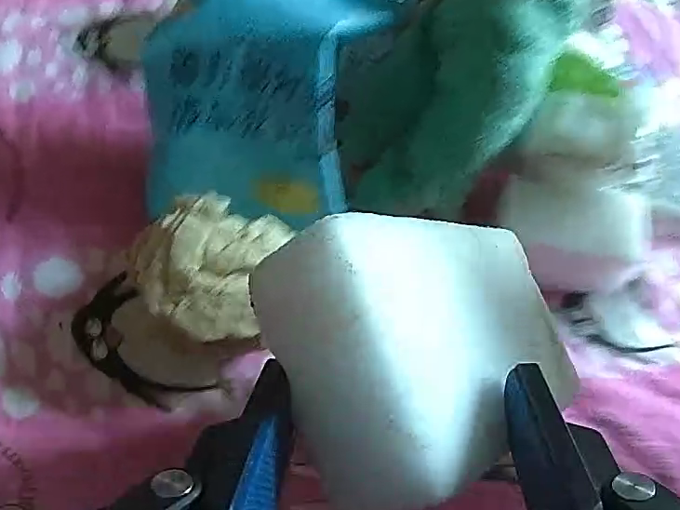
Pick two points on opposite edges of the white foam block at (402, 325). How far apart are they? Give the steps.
Actual span ~ 5.8 cm
Endpoints: (353, 213), (470, 482)
Apparent span = sqrt((470 - 353)**2 + (482 - 213)**2) = 293 px
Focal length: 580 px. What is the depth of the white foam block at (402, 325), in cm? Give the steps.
Distance = focal length * actual span / apparent span = 580 * 5.8 / 293 = 11.5 cm
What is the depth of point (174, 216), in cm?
17.1
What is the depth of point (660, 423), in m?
0.188
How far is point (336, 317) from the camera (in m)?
0.106
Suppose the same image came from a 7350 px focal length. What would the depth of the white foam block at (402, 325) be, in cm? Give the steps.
Distance = focal length * actual span / apparent span = 7350 * 5.8 / 293 = 145.5 cm
